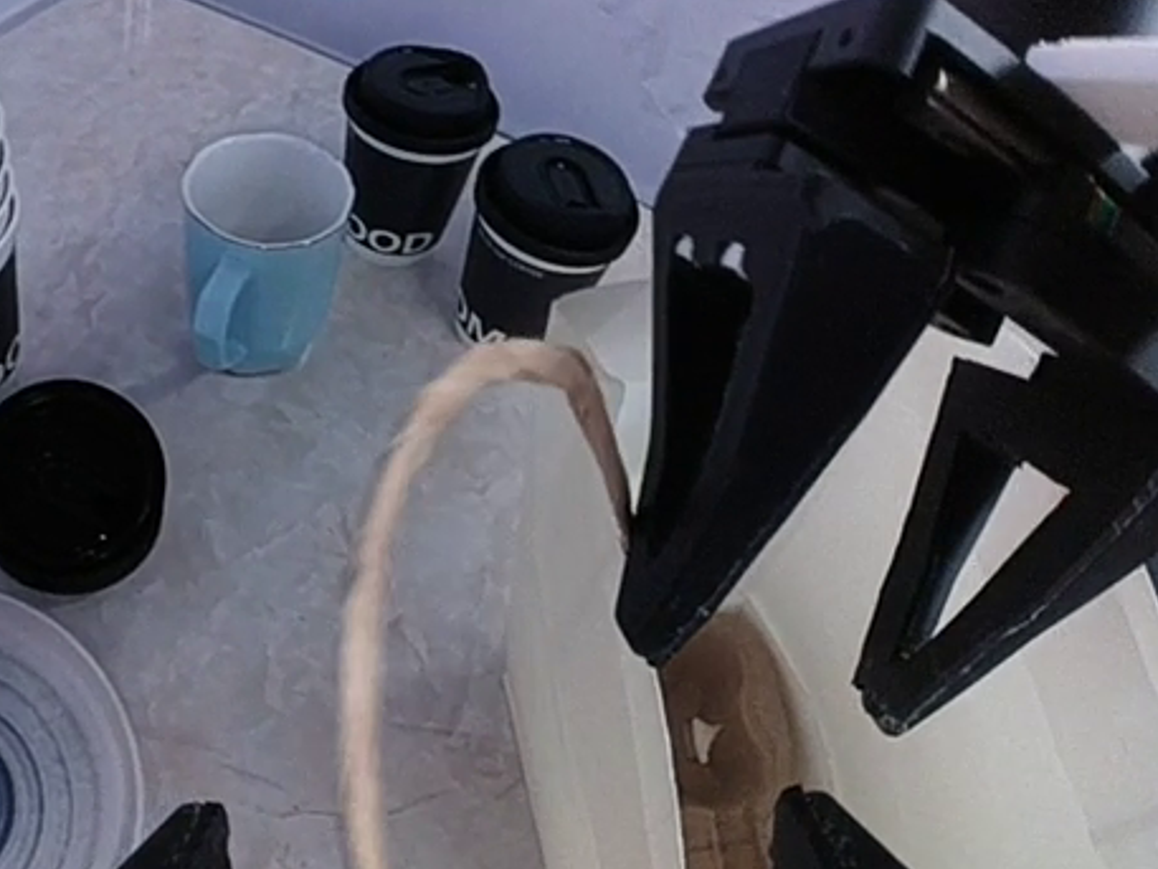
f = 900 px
Does the light blue ceramic mug come in narrower than 10 cm? Yes or no? -> yes
Is the low black round lid positioned on the right or on the left of the light blue ceramic mug, as seen in the image? -> left
Which direction in the image, down or up, should the low black round lid be moved toward the light blue ceramic mug? -> up
